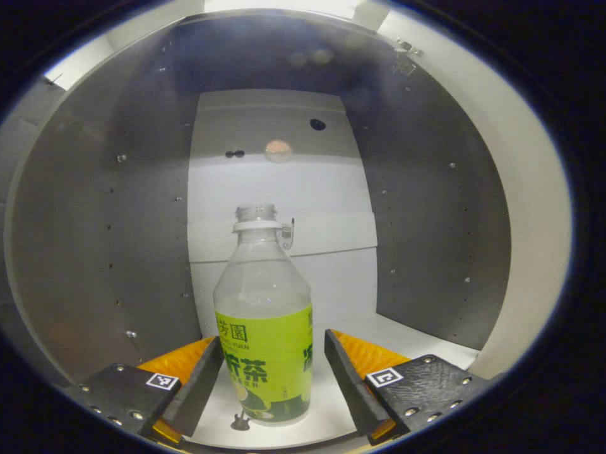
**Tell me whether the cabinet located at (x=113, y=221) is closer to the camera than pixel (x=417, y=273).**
yes

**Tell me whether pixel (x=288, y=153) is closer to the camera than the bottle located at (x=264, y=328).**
no

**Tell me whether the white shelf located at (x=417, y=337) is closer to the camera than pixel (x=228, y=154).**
yes

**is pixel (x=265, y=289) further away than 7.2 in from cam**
no

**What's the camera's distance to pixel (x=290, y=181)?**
approx. 36.5 cm

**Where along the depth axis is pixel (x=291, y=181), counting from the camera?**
approx. 36.6 cm

